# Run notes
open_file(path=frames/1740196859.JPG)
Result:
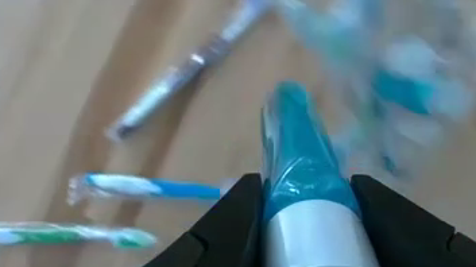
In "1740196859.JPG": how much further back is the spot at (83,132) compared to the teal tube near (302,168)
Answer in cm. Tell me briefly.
29.2 cm more distance.

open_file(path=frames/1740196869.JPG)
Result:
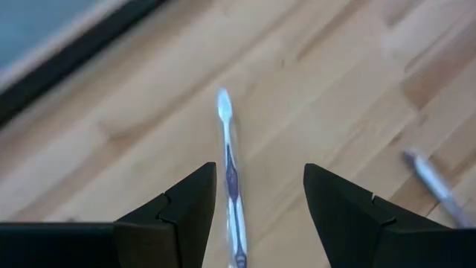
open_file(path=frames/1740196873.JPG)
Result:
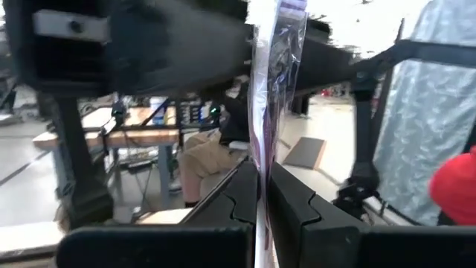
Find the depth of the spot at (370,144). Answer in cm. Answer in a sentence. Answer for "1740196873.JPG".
It's about 56.3 cm away.

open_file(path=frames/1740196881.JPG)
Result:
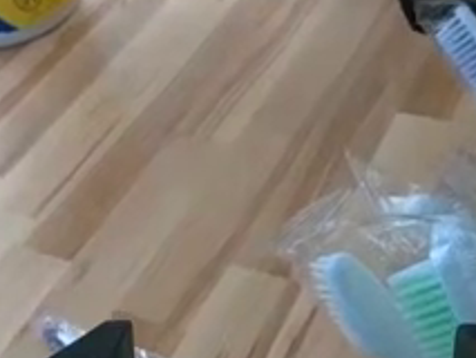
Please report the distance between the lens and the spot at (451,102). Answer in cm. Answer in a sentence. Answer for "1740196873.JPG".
It's about 120.0 cm away.

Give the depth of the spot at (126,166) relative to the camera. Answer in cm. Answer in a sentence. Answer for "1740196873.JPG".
It's about 249.6 cm away.

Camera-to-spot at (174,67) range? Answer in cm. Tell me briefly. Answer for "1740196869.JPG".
26.0 cm or so.

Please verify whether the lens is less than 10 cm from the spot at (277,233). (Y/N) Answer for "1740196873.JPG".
Y.

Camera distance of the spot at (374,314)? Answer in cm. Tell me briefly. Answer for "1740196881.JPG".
Around 16.6 cm.

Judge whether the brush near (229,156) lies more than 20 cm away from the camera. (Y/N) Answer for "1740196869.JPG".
Y.

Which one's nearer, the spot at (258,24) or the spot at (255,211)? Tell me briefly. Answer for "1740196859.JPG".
the spot at (255,211)

